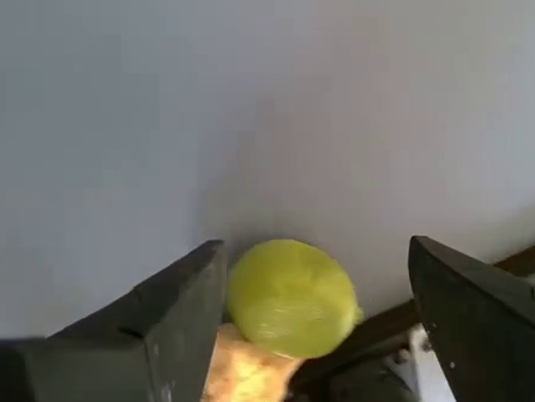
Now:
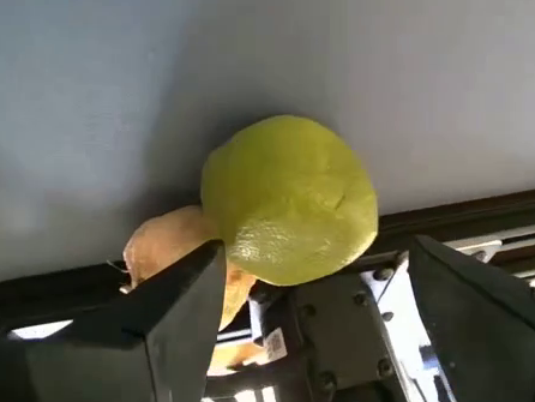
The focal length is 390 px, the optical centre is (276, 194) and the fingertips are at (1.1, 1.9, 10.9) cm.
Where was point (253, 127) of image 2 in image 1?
[254, 247]
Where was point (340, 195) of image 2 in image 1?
[310, 272]
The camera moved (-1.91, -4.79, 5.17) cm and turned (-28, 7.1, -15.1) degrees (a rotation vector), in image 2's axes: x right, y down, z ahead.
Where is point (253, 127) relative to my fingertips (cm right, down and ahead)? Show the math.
Same point in image 1: (254, 247)
Lens distortion: small
Without the rotation = (254, 247) rotated by (28, -7.1, 15.1) degrees = (214, 36)
Parallax in y = 36 - 127 = -91 px
Pixels from centre = 36 - 194 = -158 px
Depth = (focal length · move down - pixels from centre · move ahead) / parallax = (390 · (-4.79) - (-158) · 5.17) / (-91) = (-1868.1 - (-816.86)) / (-91) = -1051.24 / (-91) = 11.6 cm
Right of the camera = (x - centre x) · depth / focal length = (253 - 276) · 11.6 / 390 = -0.7 cm
Down from the camera = (y - centre y) · depth / focal length = (127 - 194) · 11.6 / 390 = -2.0 cm
Offset = (right, down, depth) - fingertips = (-0.7, -2.0, 11.6) - (1.1, 1.9, 10.9) = (-1.8, -3.9, 0.7) cm
Between the fingers? no
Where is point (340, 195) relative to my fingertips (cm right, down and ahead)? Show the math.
Same point in image 1: (310, 272)
Lens distortion: small
Without the rotation = (310, 272) rotated by (28, -7.1, 15.1) degrees = (265, 79)
Parallax in y = 79 - 195 = -116 px
Pixels from centre = 79 - 194 = -115 px
Depth = (focal length · move down - pixels from centre · move ahead) / parallax = (390 · (-4.79) - (-115) · 5.17) / (-116) = (-1868.1 - (-594.55)) / (-116) = -1273.55 / (-116) = 11.0 cm
Right of the camera = (x - centre x) · depth / focal length = (340 - 276) · 11.0 / 390 = 1.8 cm
Down from the camera = (y - centre y) · depth / focal length = (195 - 194) · 11.0 / 390 = 0.0 cm
Offset = (right, down, depth) - fingertips = (1.8, 0.0, 11.0) - (1.1, 1.9, 10.9) = (0.7, -1.9, 0.1) cm
Between the fingers? maybe
